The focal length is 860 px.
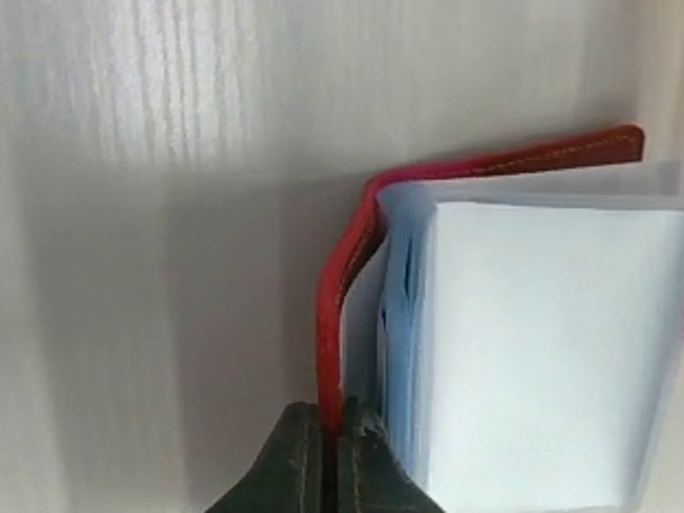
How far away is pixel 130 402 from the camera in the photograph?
0.173 m

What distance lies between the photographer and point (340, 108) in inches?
7.07

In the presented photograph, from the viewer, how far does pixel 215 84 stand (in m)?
0.163

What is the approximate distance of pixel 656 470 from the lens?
298 mm

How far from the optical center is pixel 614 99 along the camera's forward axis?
226 mm

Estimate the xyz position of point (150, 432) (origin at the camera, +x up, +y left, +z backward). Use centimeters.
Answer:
(-3.7, 4.0, -17.8)

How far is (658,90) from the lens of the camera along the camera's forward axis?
0.234 m

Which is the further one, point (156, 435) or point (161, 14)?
point (156, 435)

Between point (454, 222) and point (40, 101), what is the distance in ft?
0.246

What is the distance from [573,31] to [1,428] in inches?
6.16

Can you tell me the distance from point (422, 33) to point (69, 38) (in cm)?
7.5

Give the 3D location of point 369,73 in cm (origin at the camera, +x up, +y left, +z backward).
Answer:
(3.8, -0.6, -18.1)

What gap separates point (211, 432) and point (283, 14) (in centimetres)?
8.9

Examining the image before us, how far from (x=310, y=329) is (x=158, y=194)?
1.95 inches

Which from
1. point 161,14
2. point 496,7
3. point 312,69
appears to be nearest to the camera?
point 161,14

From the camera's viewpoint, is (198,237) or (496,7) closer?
(198,237)

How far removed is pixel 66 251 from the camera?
15.6cm

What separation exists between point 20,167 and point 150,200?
0.025 metres

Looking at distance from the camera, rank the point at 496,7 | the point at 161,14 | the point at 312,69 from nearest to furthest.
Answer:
the point at 161,14, the point at 312,69, the point at 496,7

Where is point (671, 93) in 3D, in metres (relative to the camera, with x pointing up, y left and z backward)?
(0.044, -0.090, -0.237)

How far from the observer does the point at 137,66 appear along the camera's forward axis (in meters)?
0.153

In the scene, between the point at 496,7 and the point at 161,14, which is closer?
the point at 161,14

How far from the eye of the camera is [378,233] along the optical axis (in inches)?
7.03
